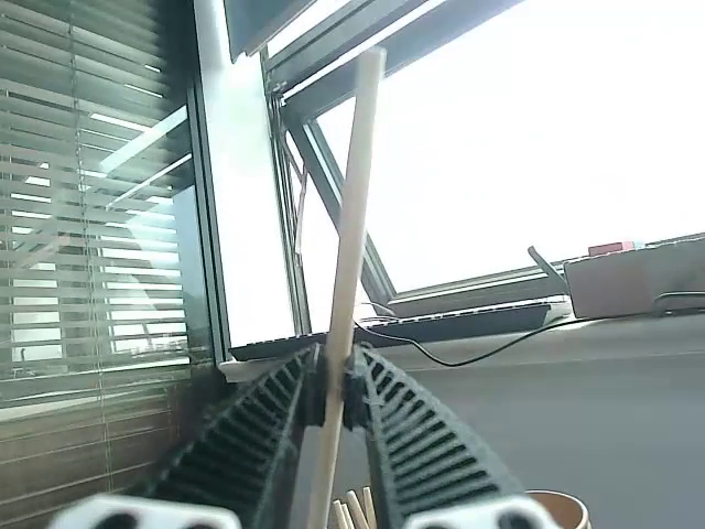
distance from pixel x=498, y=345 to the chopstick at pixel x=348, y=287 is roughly 15 in
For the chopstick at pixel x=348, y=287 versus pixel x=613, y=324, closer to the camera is the chopstick at pixel x=348, y=287.
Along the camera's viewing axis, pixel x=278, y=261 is 38 in out.
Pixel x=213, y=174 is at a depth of 34 in.
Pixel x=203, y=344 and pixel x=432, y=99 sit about 23 in from each other.
